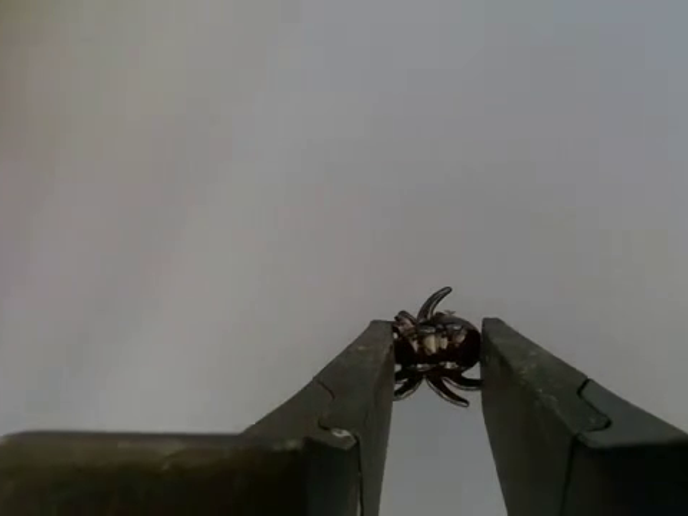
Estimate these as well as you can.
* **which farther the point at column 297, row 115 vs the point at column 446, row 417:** The point at column 297, row 115.
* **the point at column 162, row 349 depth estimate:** 15 cm.
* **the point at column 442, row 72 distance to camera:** 15 cm.
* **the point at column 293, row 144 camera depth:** 15 cm.
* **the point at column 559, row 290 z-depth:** 13 cm.
